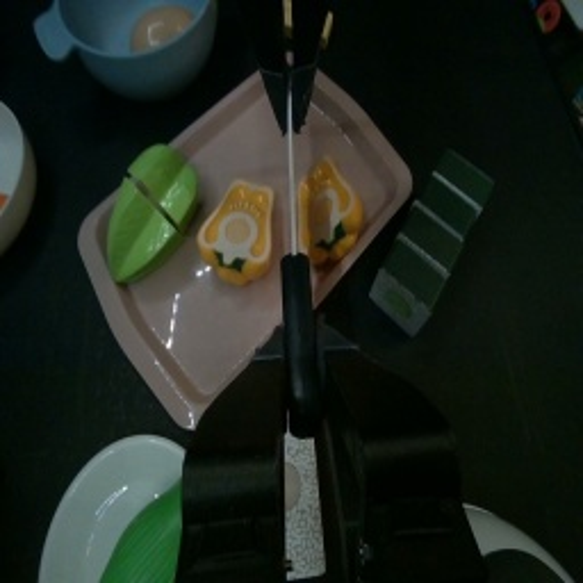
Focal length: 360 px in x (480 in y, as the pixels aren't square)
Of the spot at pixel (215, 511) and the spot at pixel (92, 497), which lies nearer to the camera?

spot at pixel (215, 511)

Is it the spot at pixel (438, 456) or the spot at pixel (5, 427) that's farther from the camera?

spot at pixel (5, 427)

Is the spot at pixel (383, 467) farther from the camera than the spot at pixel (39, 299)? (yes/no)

no

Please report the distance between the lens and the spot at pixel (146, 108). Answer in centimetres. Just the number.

31.5

